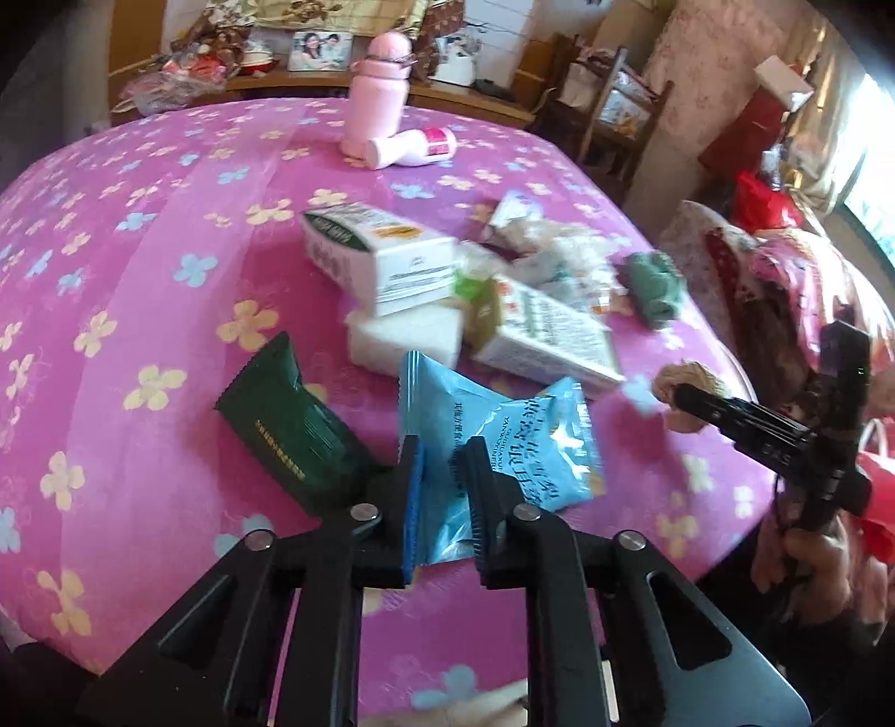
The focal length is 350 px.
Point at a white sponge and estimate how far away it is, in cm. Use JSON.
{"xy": [430, 329], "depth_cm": 17.8}
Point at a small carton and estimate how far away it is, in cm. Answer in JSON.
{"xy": [390, 261], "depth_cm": 15.4}
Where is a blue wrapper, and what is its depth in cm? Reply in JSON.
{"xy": [538, 440], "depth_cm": 15.3}
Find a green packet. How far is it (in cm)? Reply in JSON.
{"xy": [309, 450], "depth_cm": 13.4}
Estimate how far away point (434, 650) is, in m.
0.117
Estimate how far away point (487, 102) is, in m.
1.134
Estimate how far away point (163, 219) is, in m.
0.223
